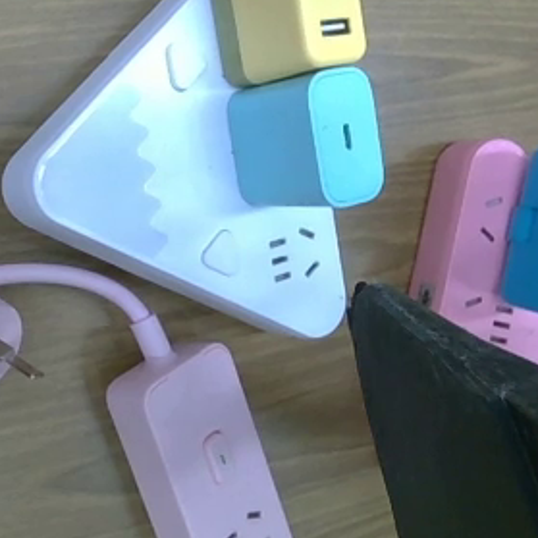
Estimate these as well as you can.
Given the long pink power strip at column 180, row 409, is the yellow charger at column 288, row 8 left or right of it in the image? right
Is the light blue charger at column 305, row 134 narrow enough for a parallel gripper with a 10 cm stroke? yep
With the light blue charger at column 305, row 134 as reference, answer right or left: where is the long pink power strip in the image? left
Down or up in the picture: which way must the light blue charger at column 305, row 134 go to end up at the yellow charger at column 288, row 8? up
